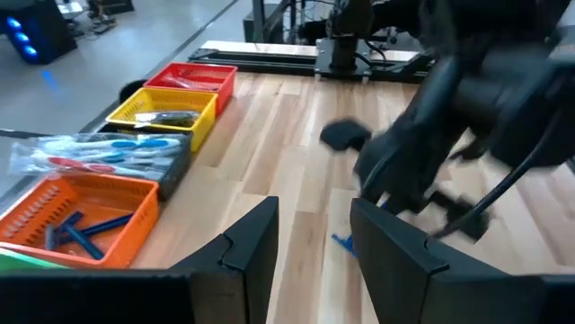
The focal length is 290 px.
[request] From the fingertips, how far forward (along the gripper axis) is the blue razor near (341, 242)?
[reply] 20.9 cm.
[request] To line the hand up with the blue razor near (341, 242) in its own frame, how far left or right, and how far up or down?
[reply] Right 5.4 cm and down 15.7 cm.
